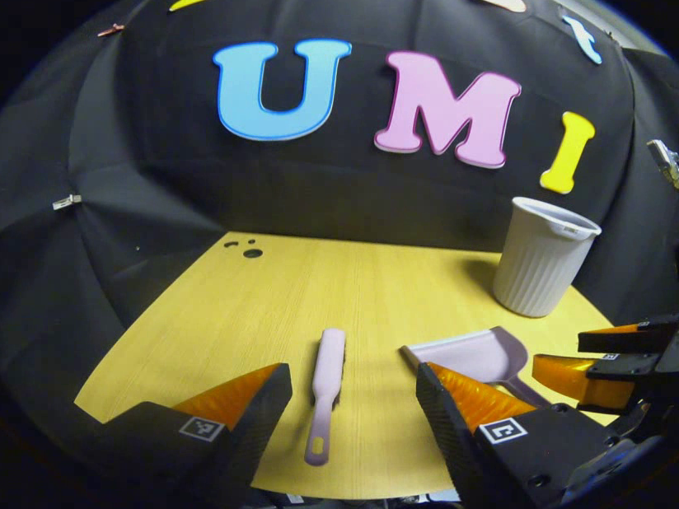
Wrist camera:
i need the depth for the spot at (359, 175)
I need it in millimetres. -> 594
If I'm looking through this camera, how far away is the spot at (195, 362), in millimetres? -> 352
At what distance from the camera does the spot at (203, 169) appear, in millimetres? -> 575
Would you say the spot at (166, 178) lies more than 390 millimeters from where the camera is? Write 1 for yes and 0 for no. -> 1
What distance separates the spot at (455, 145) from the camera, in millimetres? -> 526
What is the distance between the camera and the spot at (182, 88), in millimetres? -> 423
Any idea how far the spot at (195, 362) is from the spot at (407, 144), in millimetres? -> 642
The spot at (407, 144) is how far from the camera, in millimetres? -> 529
